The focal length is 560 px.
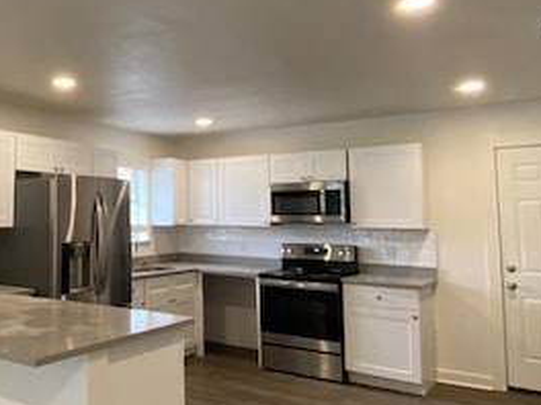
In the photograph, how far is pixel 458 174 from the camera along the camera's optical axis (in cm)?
553

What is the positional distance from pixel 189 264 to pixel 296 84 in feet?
9.14

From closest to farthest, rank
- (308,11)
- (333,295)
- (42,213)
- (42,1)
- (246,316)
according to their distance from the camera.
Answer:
(42,1) → (308,11) → (42,213) → (333,295) → (246,316)

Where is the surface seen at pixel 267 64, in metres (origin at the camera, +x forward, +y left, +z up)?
(3.56, 0.05, 0.87)

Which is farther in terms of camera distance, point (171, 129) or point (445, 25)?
point (171, 129)

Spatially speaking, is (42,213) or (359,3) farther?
(42,213)

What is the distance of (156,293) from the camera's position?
17.4 feet

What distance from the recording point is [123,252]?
15.2ft

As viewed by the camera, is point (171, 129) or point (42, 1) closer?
point (42, 1)

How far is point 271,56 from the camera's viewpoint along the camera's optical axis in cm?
339

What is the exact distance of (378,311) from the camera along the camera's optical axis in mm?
5149

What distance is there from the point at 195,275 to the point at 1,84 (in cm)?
297

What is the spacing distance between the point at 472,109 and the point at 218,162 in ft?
7.85

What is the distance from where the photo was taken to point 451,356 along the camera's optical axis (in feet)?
18.2

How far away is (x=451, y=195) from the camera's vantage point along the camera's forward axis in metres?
5.52

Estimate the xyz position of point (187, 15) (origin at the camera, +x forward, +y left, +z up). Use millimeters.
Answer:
(2600, 404, 898)

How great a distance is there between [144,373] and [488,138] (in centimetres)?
396

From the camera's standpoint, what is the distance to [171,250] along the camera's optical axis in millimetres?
6545

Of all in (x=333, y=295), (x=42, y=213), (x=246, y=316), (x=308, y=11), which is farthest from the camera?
(x=246, y=316)

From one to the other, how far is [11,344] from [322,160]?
3.95 metres

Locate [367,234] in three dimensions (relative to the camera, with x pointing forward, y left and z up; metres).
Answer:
(5.82, -0.85, -0.29)

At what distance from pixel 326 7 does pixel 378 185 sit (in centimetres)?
301

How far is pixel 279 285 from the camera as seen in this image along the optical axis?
5.41 m
